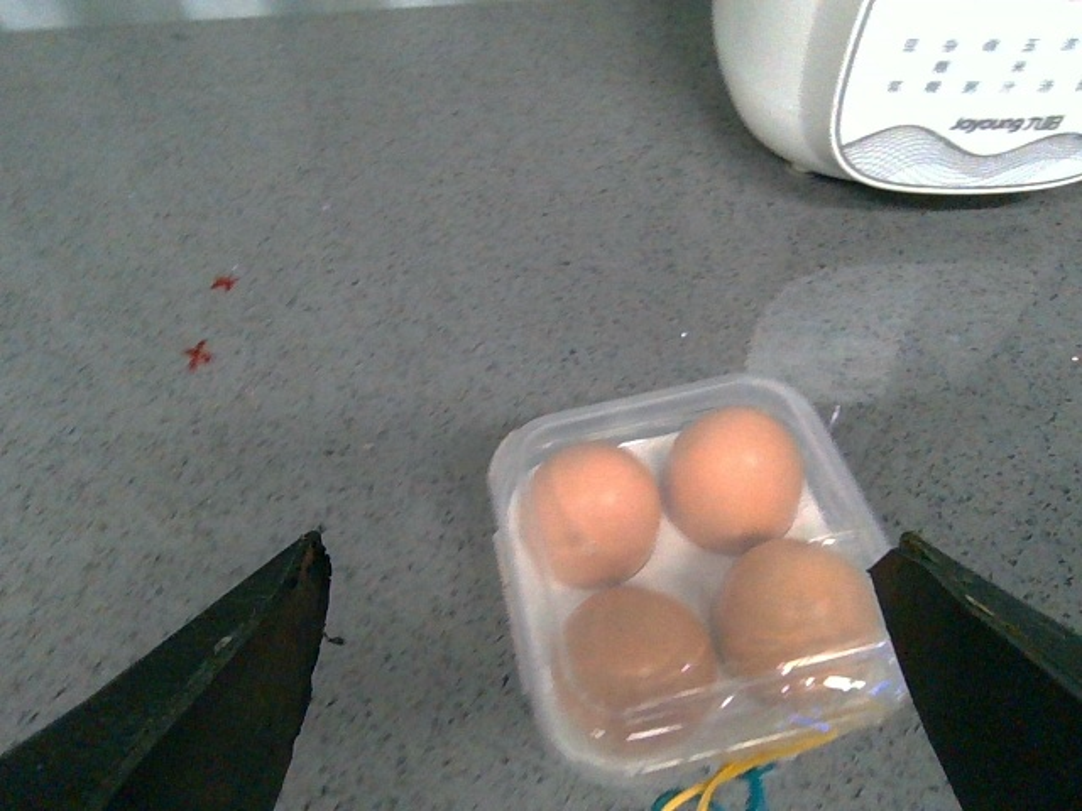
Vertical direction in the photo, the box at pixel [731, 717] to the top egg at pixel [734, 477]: up.
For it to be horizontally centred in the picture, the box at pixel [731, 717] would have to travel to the left.
